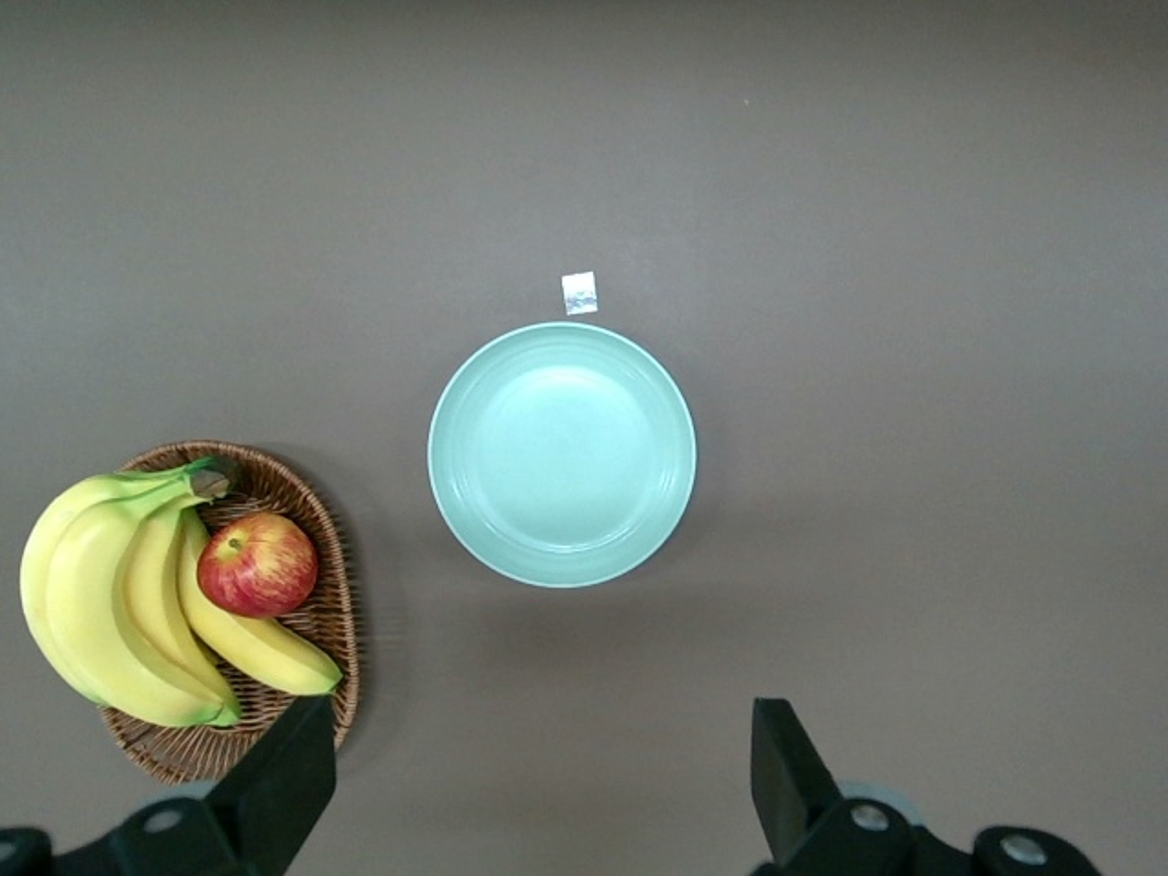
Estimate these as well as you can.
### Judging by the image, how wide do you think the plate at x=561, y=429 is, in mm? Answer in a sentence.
In reality, the plate at x=561, y=429 is 198 millimeters wide.

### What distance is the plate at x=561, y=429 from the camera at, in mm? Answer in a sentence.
The camera sees the plate at x=561, y=429 at a depth of 541 millimeters.

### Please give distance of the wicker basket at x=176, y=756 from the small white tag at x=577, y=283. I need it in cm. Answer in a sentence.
In the real scene, the wicker basket at x=176, y=756 and the small white tag at x=577, y=283 are separated by 48.8 centimeters, point to point.

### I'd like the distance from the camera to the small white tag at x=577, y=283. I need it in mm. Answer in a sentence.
The z-distance from the camera to the small white tag at x=577, y=283 is 538 millimeters.

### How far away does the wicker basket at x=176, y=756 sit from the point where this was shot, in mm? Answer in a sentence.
In this image, the depth of the wicker basket at x=176, y=756 is roughly 555 millimeters.

